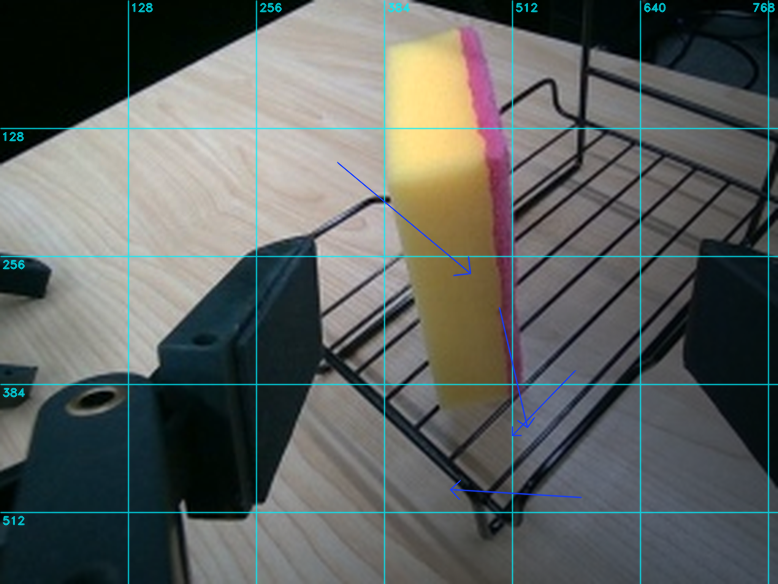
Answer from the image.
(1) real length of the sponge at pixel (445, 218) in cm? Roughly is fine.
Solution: 12
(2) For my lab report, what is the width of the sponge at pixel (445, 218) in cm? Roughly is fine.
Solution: 3
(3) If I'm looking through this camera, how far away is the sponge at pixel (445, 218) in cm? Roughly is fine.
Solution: 15
